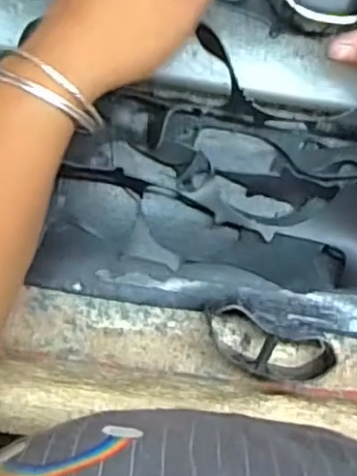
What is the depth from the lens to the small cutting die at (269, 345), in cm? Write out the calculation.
Opposite edges: (205, 314), (336, 364)
Physical span across the view: about 9.1 cm
Span in the image = sqrt((336 - 205)^2 + (364 - 314)^2) = 140 px
Focal length: about 680 px
Depth = focal length * physical span / span in the image = 680 * 9.1 / 140 = 44.2 cm
